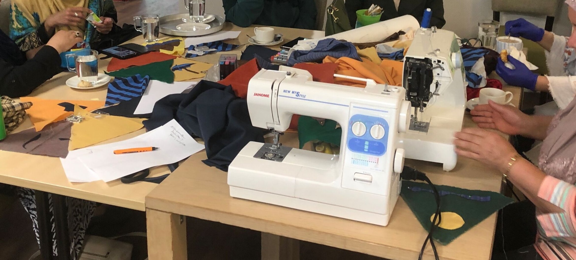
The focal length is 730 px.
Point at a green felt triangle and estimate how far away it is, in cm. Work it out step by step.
Location: (451, 205)
Opposite edges: (404, 200), (511, 202)
Size in pixels = sqrt((511 - 404)^2 + (202 - 200)^2) = 107 px
Real size: about 25.0 cm
Depth = focal length * real size / size in pixels = 730 * 25.0 / 107 = 170.6 cm
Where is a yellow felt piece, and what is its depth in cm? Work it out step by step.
Location: (99, 128)
Opposite edges: (71, 133), (145, 119)
Size in pixels = sqrt((145 - 71)^2 + (133 - 119)^2) = 75 px
Real size: about 21.4 cm
Depth = focal length * real size / size in pixels = 730 * 21.4 / 75 = 208.3 cm
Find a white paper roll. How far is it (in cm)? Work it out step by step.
Location: (367, 33)
Opposite edges: (290, 50), (417, 22)
Size in pixels = sqrt((417 - 290)^2 + (50 - 22)^2) = 130 px
Real size: about 46.0 cm
Depth = focal length * real size / size in pixels = 730 * 46.0 / 130 = 258.3 cm
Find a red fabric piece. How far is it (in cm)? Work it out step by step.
Location: (139, 60)
Opposite edges: (107, 67), (190, 61)
Size in pixels = sqrt((190 - 107)^2 + (67 - 61)^2) = 83 px
Real size: about 29.7 cm
Depth = focal length * real size / size in pixels = 730 * 29.7 / 83 = 261.2 cm
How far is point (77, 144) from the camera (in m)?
1.966
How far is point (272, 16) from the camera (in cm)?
338.5
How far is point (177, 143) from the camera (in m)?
1.965
